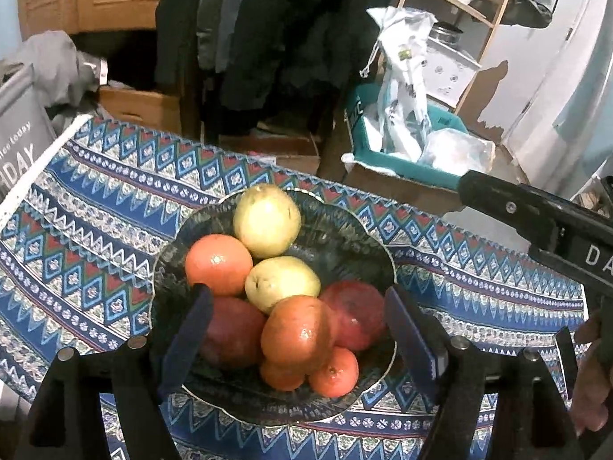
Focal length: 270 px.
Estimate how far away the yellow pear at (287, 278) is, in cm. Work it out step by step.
True size ≈ 6.4 cm
Edges: (246, 294), (311, 270)
Apparent size = √((311 − 246)² + (294 − 270)²) = 69 px
Depth = focal length × true size / apparent size = 270 × 6.4 / 69 = 25.0 cm
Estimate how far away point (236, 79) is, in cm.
47.0
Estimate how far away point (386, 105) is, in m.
0.516
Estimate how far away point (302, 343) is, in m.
0.176
